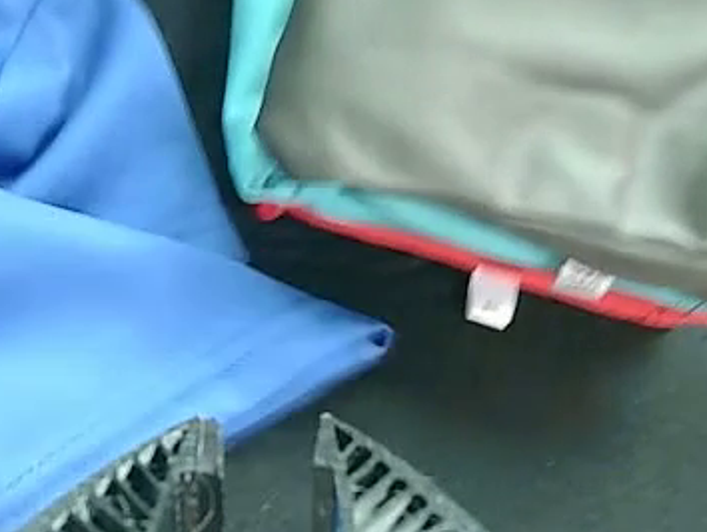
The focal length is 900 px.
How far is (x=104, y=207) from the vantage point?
26.0 cm

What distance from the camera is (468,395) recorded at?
0.291 metres

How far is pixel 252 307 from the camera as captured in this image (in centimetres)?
26.6

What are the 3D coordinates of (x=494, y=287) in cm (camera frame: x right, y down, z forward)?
(4.1, 0.6, 27.5)

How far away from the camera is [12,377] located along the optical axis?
229mm

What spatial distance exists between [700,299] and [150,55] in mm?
175

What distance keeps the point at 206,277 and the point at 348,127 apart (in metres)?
0.064

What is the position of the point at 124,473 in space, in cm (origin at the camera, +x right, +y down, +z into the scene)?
(-3.0, 2.7, 11.6)

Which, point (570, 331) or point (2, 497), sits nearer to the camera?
point (2, 497)

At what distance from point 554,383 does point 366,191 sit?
0.114 meters

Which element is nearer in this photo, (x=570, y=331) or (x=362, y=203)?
(x=362, y=203)

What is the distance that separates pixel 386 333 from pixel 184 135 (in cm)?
8.7

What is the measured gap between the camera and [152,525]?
4.24 inches

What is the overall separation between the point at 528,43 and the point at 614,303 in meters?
0.077

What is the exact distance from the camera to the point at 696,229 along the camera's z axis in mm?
248

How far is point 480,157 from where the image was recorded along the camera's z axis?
9.26 inches

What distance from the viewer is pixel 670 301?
27.0cm

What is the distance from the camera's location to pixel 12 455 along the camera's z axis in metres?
0.223

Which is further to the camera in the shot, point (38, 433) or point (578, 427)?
point (578, 427)

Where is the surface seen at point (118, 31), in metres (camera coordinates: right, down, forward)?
(-0.072, -0.072, 0.278)

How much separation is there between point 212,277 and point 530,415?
0.113m
